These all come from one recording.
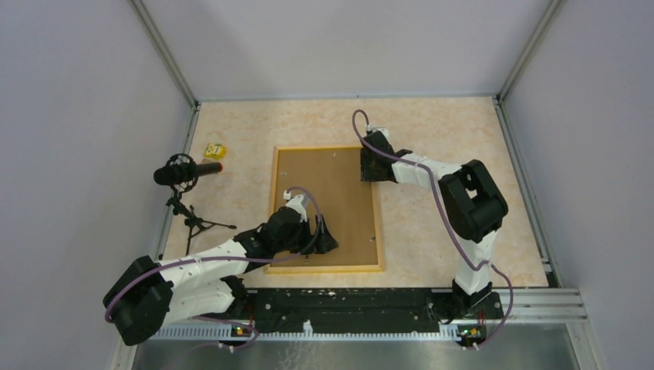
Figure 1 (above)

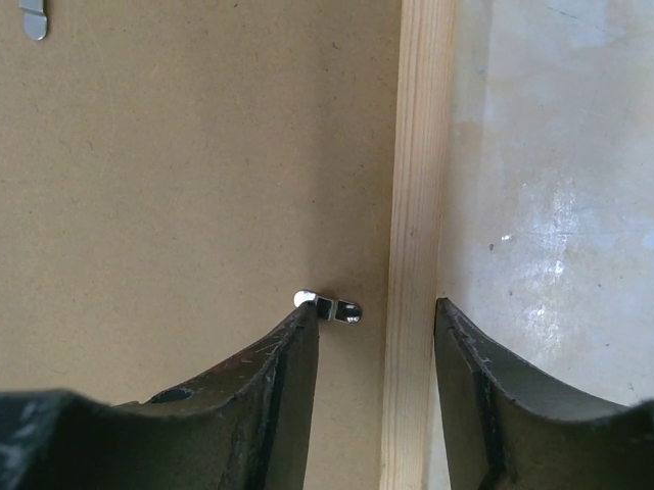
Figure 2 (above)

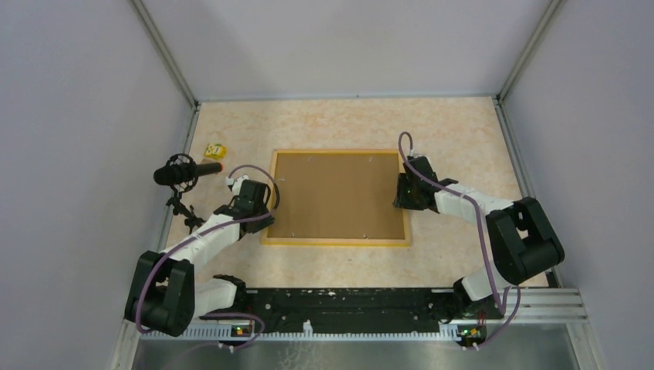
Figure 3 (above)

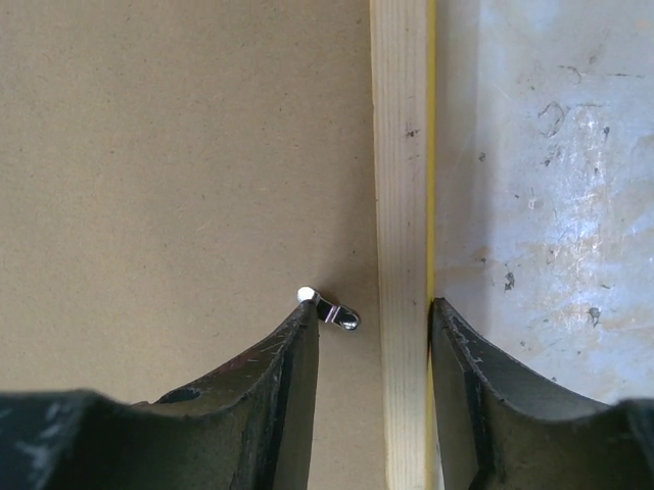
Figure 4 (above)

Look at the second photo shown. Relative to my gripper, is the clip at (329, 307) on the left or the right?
Confirmed: left.
